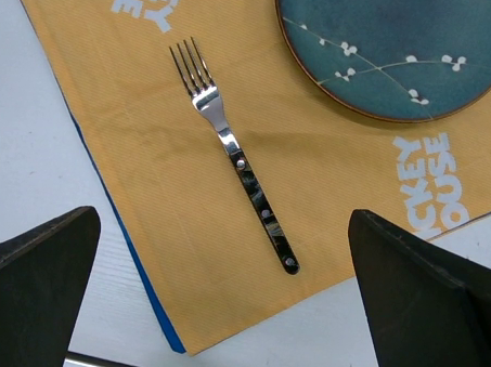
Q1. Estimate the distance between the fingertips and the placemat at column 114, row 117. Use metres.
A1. 0.231 metres

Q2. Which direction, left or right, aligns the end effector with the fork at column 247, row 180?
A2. right

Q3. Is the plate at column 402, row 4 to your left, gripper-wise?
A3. nope

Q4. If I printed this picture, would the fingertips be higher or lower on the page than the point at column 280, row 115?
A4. lower

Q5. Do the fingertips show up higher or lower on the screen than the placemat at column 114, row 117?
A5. lower

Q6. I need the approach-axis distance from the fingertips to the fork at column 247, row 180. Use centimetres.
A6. 13.4 centimetres

